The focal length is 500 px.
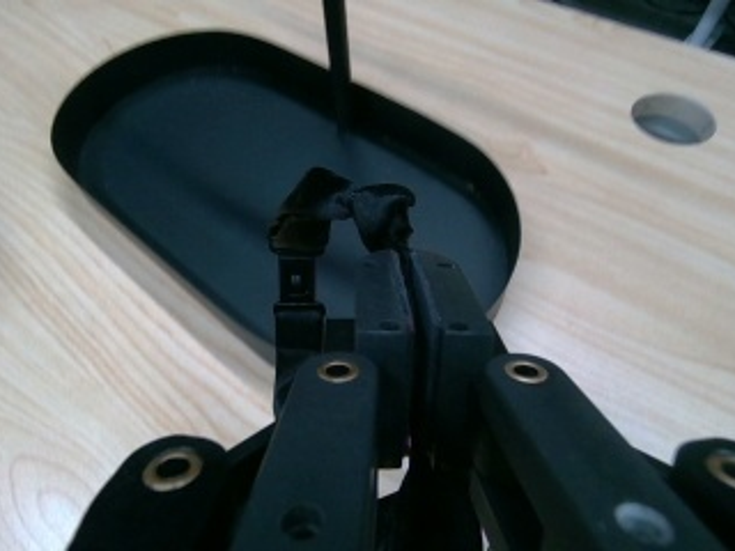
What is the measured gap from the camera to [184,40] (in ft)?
1.120

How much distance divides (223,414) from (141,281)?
0.092 meters

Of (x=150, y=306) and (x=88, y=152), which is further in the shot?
(x=88, y=152)

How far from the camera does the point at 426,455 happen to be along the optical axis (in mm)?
84

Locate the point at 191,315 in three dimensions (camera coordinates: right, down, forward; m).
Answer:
(-0.088, 0.020, 0.250)

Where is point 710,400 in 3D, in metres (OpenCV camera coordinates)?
(0.148, 0.054, 0.215)

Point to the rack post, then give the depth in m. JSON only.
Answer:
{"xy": [336, 58], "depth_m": 0.272}

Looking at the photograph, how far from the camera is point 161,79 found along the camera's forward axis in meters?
0.354

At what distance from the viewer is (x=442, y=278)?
0.095 m

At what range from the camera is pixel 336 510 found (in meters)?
0.049

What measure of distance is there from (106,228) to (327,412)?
26.8 centimetres

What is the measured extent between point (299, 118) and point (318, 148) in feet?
0.105

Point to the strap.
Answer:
(341, 207)

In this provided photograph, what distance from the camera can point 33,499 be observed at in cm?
20.4

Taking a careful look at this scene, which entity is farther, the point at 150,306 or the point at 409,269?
the point at 150,306

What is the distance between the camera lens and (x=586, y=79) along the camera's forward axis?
341mm

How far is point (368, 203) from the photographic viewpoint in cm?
12.2

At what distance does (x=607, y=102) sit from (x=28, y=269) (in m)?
0.365
